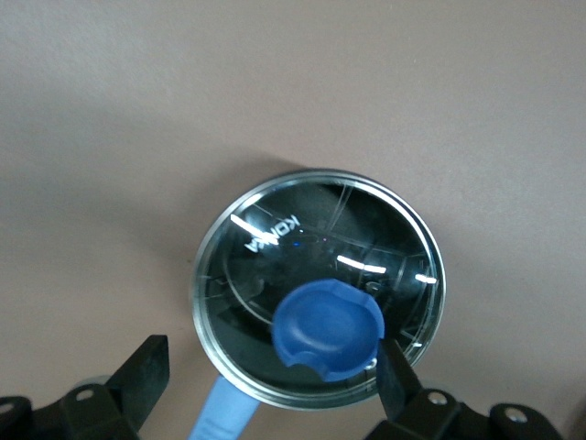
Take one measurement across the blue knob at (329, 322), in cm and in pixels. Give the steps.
Real span ≈ 5.2 cm
Endpoints: (311, 368), (346, 283)
Span in the image = √((346 − 311)² + (368 − 283)²) = 92 px
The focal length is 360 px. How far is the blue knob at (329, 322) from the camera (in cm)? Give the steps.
Depth = focal length × real span / span in the image = 360 × 5.2 / 92 = 20.3 cm
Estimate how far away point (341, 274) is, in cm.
25.5
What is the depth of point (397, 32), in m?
0.286
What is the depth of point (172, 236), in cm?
31.1
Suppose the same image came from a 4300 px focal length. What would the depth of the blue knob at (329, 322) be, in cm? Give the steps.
Depth = focal length × real span / span in the image = 4300 × 5.2 / 92 = 243.0 cm
